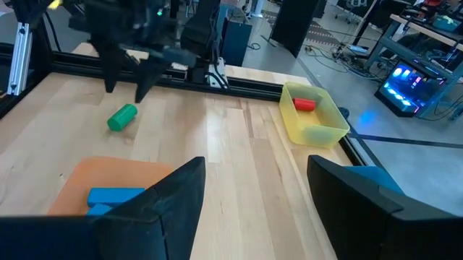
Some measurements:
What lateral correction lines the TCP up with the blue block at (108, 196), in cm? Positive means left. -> 18.4
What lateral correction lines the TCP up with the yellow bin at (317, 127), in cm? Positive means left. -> -17.9
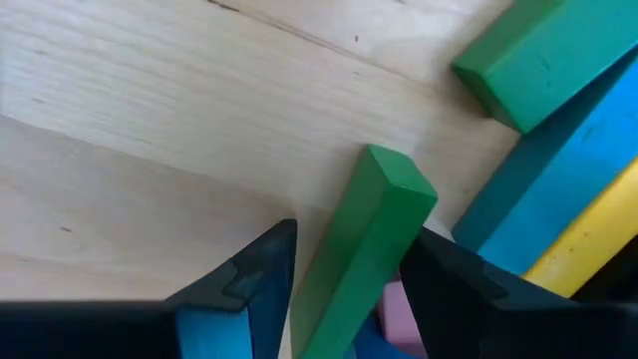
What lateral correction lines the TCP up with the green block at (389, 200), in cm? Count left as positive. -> -0.7
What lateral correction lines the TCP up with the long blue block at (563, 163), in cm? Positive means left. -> -5.7
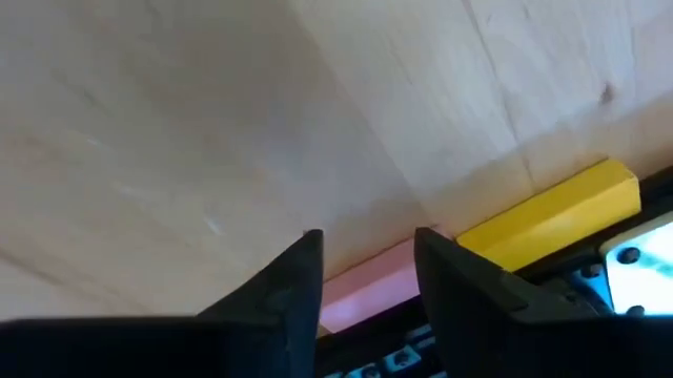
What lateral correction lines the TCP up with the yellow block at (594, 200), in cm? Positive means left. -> -10.3
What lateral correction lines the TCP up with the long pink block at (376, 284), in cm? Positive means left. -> -0.9
